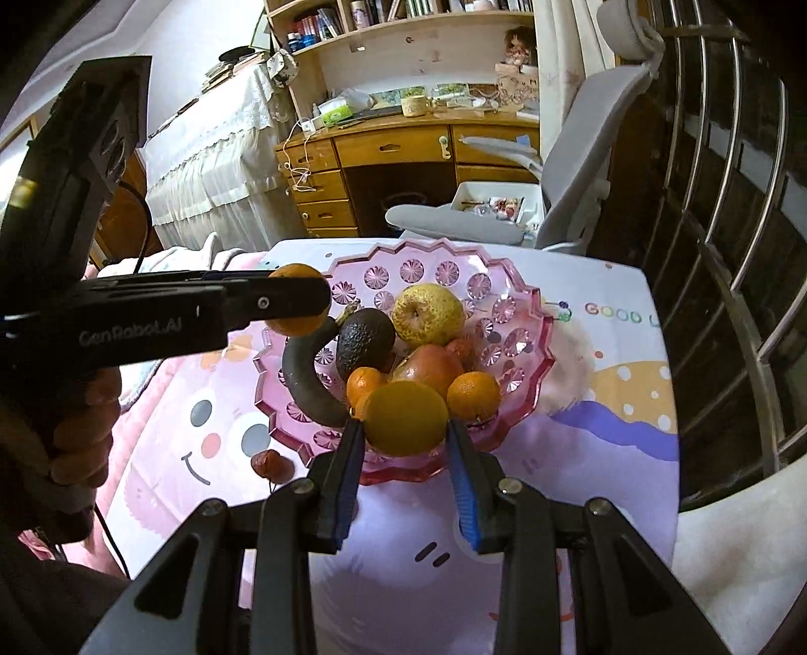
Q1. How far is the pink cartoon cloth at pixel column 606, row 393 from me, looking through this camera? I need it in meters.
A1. The depth is 0.263 m.

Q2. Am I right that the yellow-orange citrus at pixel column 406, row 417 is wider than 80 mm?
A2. nope

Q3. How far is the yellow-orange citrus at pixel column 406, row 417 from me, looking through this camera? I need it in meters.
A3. The depth is 0.114 m.

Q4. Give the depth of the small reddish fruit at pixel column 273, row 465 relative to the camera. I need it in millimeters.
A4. I'd estimate 260 mm.

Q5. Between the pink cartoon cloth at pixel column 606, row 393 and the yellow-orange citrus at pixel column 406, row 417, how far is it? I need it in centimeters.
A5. Roughly 25.2 cm in a straight line.

